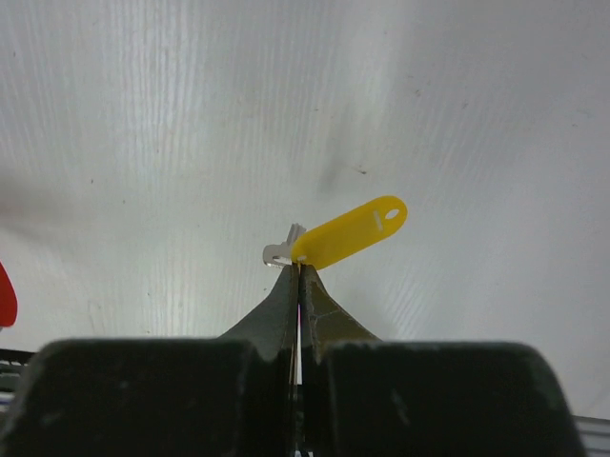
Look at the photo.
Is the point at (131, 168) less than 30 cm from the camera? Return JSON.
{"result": true}
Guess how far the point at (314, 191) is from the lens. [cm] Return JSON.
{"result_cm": 22}
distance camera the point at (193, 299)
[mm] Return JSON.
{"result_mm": 271}
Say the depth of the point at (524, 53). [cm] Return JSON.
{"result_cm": 18}
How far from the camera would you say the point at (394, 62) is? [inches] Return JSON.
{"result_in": 7}
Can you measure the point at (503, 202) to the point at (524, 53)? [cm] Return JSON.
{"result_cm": 8}
